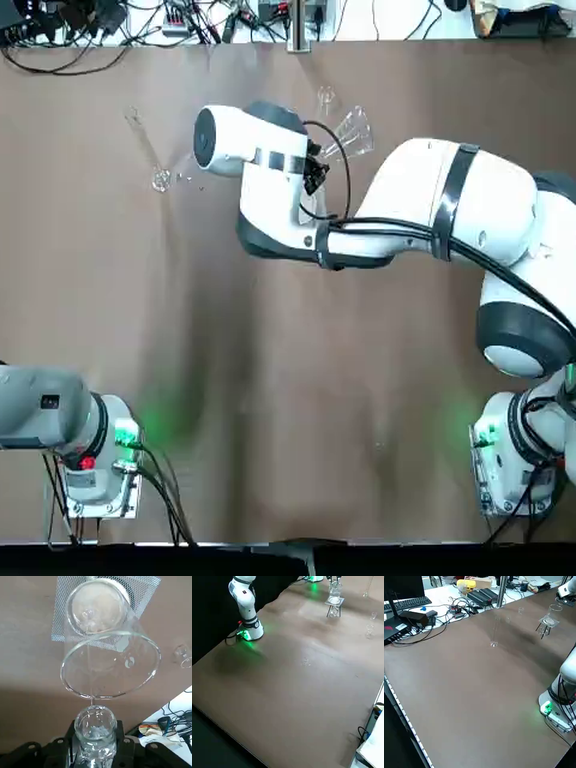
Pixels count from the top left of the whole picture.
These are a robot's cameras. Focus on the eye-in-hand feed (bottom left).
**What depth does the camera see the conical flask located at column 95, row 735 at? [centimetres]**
About 12.7 cm.

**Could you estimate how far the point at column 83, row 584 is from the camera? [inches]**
About 7.4 in.

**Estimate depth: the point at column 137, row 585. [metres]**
About 0.197 m.

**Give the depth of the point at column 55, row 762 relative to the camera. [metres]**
About 0.081 m.

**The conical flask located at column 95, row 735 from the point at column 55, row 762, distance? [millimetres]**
About 51 mm.

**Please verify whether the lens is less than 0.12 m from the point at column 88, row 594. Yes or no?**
No.

